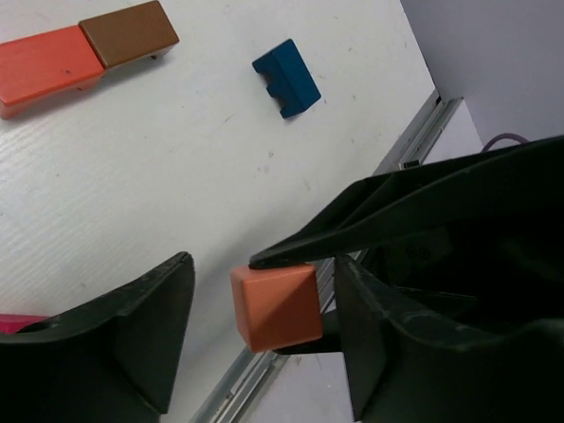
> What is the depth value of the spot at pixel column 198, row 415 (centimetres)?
28.4
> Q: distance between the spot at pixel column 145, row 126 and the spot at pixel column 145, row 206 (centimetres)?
5.8
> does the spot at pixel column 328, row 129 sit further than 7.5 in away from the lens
yes
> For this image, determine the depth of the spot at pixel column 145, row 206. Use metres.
0.267
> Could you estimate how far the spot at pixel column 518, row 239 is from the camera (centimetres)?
13.9
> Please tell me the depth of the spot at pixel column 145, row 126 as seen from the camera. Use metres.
0.271
